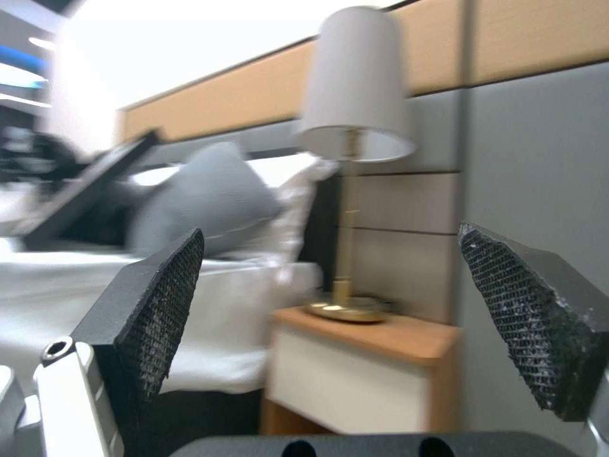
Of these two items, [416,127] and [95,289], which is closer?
[95,289]

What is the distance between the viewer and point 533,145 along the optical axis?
688 mm

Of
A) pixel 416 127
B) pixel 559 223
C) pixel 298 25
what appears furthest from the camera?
pixel 298 25

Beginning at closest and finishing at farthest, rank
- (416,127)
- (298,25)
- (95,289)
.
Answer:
1. (95,289)
2. (416,127)
3. (298,25)

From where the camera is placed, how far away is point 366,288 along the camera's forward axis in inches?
35.38

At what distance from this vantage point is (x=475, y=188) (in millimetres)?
753

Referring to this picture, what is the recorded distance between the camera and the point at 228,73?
4.436ft

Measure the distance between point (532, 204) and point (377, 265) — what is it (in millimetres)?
383

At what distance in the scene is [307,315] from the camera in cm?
72.5

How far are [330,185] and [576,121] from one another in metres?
0.596

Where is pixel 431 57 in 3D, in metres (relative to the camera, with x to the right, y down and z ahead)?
(0.345, -0.350, 0.833)

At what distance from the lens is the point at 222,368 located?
25.58 inches

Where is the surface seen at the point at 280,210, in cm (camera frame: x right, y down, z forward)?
(-6.3, -3.5, 78.0)

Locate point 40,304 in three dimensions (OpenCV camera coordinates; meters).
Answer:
(-0.391, 0.084, 0.453)

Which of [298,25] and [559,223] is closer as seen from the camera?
[559,223]

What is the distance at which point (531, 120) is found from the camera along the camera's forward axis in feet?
2.274

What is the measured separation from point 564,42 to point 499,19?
0.142 metres

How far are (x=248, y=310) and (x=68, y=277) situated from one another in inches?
13.57

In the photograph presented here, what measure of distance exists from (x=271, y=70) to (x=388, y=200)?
2.086 ft

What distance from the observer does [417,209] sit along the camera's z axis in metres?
0.831

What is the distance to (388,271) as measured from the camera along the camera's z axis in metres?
0.866

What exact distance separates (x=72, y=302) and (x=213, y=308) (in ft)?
0.803

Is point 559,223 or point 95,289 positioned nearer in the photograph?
point 95,289
